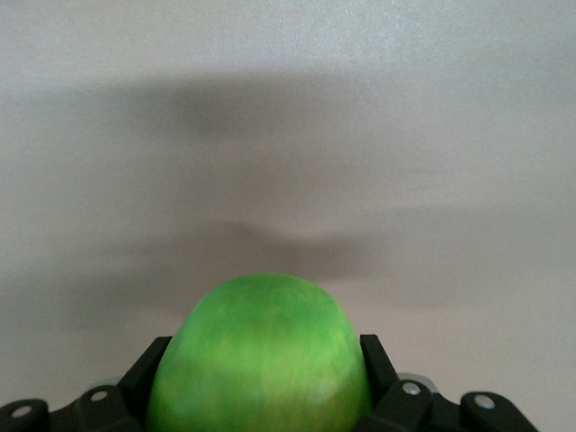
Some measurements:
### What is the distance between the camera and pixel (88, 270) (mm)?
247 millimeters.

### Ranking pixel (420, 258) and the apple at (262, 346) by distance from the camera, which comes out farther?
Pixel (420, 258).

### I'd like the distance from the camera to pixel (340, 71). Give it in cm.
19 centimeters.

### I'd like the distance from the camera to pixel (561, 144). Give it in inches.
8 inches.

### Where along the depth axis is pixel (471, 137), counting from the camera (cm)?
20 centimeters.

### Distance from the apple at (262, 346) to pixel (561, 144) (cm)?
21 centimeters.

